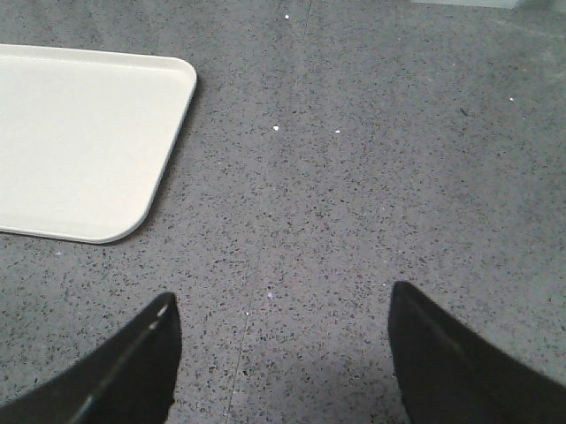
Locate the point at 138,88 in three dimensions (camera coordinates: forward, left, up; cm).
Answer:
(43.6, 14.1, 11.3)

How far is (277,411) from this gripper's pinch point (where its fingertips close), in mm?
177

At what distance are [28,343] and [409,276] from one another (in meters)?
0.264

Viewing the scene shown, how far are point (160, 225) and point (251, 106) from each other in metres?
0.151

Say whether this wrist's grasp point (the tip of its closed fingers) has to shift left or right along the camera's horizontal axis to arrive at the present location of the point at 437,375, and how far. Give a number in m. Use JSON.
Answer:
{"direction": "right", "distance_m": 0.027}

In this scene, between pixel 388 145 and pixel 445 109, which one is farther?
pixel 445 109

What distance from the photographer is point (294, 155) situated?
38.4 centimetres

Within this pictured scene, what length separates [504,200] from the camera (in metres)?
0.353

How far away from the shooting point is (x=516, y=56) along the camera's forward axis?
0.459 m

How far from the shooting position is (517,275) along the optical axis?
1.034ft

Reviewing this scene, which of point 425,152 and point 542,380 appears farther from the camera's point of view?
point 425,152

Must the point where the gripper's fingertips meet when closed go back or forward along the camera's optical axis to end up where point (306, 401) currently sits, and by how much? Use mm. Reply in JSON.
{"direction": "forward", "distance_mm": 152}

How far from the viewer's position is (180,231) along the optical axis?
0.340 meters

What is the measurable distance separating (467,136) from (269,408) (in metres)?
0.285

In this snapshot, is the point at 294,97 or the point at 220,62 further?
the point at 220,62

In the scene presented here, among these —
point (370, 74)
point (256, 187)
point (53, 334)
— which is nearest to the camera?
point (53, 334)

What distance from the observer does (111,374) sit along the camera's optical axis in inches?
2.96

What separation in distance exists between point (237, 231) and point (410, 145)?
17.4cm

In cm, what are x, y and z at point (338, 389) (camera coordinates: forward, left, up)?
(27.3, -3.6, -11.7)

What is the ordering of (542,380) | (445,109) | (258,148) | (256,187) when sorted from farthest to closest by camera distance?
1. (445,109)
2. (258,148)
3. (256,187)
4. (542,380)

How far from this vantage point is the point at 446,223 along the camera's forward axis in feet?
1.119

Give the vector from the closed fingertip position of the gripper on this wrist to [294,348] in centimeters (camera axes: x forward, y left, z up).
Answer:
(17.1, -0.6, -6.5)

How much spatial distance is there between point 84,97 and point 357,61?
0.278 m

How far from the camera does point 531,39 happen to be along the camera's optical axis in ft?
1.561

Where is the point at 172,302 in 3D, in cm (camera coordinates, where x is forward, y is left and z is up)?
(10.8, 2.6, -2.5)

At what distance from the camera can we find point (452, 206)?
0.350 m

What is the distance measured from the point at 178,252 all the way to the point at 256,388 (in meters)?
0.115
